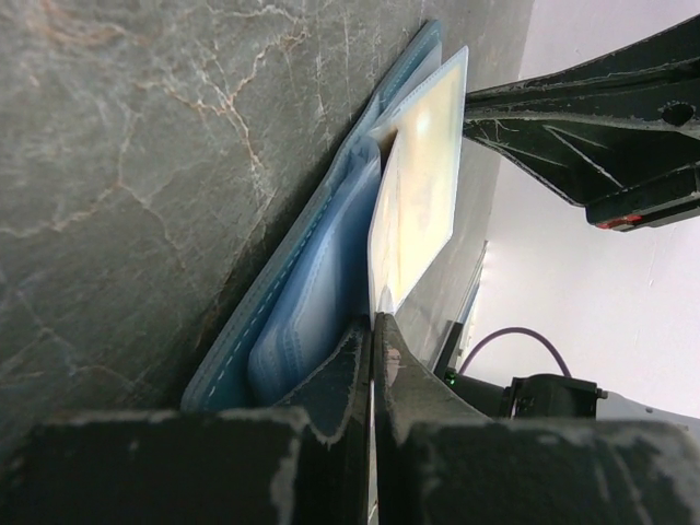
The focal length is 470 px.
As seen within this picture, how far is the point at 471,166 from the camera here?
0.366 m

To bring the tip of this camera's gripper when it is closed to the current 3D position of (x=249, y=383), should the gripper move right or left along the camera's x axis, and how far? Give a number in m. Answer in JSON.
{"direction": "left", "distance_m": 0.026}

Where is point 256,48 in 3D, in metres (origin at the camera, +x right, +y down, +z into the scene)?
(-0.016, -0.037, 0.083)

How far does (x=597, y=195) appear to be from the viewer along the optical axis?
20.8 cm

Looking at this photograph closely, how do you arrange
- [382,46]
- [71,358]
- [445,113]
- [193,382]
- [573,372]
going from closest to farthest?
[71,358] < [193,382] < [382,46] < [445,113] < [573,372]

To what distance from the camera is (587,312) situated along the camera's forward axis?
2.235ft

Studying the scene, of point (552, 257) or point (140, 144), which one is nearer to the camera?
point (140, 144)

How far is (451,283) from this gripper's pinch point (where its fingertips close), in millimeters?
274

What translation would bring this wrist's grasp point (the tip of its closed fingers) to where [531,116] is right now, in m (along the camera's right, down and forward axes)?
(0.062, -0.075, 0.028)

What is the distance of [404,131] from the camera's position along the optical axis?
0.145m

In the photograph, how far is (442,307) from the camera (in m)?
0.398

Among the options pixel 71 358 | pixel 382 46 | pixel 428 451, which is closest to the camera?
pixel 428 451

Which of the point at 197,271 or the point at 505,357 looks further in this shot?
the point at 505,357

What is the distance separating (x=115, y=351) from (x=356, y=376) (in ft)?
0.141

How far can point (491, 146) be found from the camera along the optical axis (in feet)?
0.662

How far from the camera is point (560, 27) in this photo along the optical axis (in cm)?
54.6

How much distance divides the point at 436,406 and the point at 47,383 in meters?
0.055

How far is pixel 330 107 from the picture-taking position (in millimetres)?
115

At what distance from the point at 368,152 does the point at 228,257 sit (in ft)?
0.173

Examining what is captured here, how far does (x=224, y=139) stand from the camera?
8.2 cm

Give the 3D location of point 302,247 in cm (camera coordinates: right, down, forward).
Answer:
(-1.0, -0.3, 10.6)

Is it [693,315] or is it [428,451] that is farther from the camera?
[693,315]

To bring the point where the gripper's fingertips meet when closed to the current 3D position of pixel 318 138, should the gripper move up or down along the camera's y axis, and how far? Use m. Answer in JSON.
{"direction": "up", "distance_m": 0.048}

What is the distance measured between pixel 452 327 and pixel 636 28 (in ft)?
1.312

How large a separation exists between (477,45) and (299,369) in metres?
0.239

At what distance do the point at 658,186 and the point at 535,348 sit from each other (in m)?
0.607

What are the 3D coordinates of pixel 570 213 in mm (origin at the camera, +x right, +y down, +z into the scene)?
(302, -66, 628)
